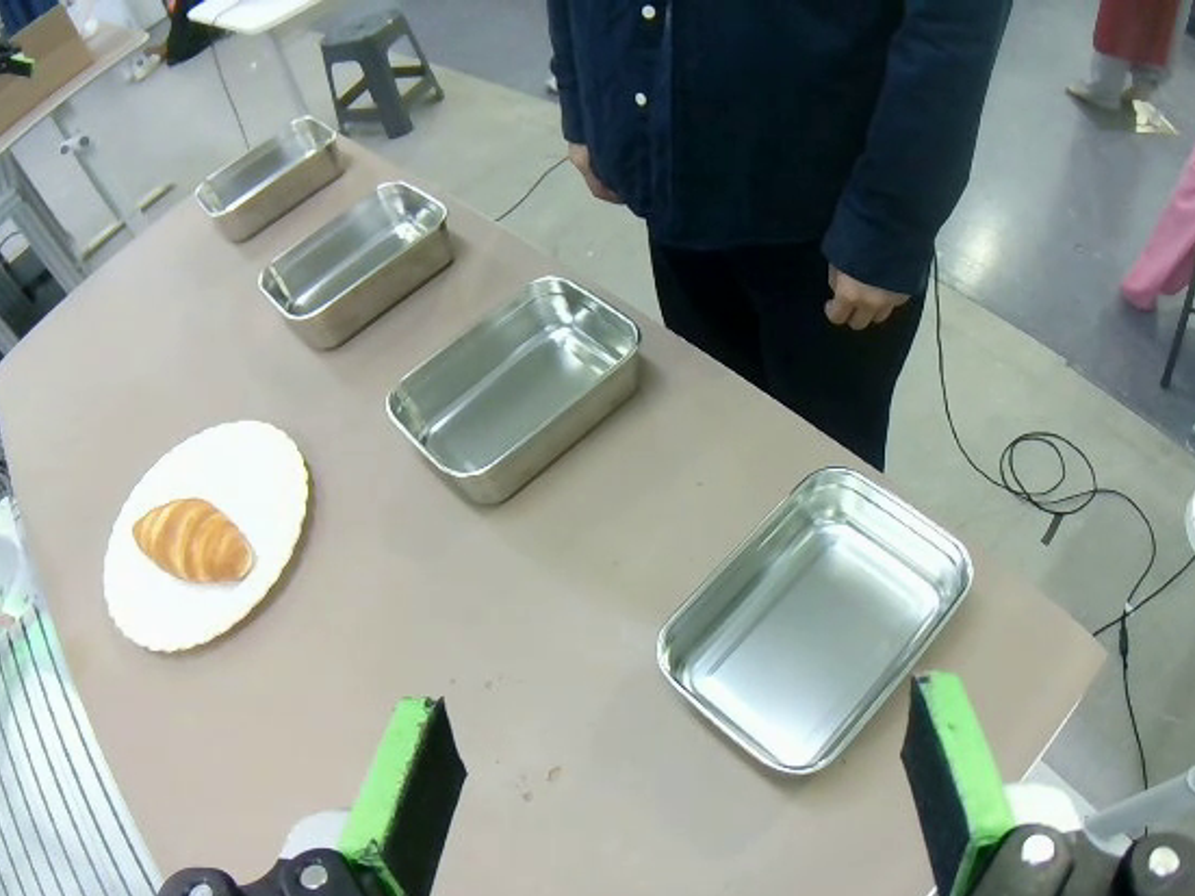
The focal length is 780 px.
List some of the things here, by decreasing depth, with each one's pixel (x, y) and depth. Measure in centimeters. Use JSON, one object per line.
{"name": "gray plastic stool", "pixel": [365, 40], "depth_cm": 212.8}
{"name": "rectangular metal tray", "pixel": [252, 192], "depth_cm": 77.8}
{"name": "rectangular metal tray", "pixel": [369, 257], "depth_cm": 74.6}
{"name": "rectangular metal tray", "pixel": [493, 408], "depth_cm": 62.9}
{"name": "white plate", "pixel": [248, 469], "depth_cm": 62.3}
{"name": "croissant", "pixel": [187, 539], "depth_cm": 55.5}
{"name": "rectangular metal tray", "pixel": [807, 630], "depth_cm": 50.4}

